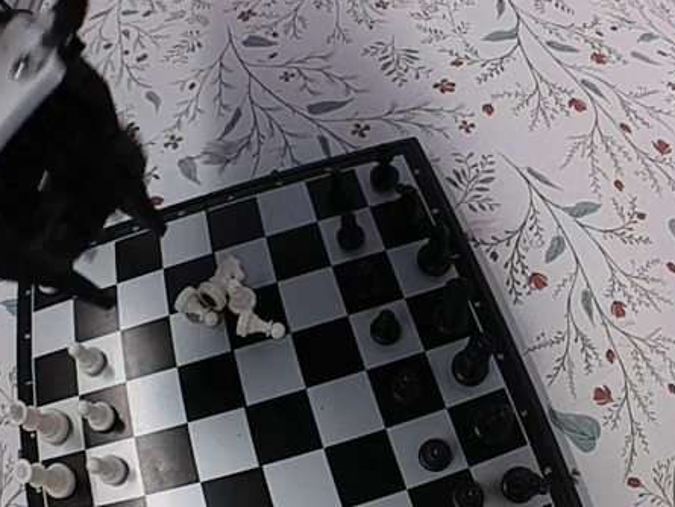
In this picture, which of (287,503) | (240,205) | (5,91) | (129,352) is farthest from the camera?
(240,205)

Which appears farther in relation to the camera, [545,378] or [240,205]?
[240,205]

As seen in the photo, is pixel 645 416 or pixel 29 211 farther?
pixel 645 416

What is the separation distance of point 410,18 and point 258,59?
0.455 ft

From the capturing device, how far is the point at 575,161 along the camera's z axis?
33.2 centimetres

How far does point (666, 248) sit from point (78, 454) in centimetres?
37.8

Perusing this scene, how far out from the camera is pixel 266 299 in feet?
0.915

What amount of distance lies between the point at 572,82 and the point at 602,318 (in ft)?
0.681

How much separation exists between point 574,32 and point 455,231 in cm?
26.7

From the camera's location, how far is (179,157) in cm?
36.3

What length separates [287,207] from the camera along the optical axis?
0.310 metres

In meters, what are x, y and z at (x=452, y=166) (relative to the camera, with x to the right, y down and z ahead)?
(0.076, -0.059, 0.336)

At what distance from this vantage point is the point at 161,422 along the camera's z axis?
0.249 meters

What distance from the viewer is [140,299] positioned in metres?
0.287

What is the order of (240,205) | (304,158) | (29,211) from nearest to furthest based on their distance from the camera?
(29,211) < (240,205) < (304,158)

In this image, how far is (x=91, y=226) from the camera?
0.186 meters

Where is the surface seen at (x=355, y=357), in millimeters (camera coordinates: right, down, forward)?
(9, 52, 258)

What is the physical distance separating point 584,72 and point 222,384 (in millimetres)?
365

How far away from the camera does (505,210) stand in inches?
12.42

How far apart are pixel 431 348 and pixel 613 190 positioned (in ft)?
0.588

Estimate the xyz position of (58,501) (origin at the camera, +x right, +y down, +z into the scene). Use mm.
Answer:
(-154, 129, 229)

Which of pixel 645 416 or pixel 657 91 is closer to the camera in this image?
pixel 645 416

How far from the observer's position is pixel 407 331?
26.2cm
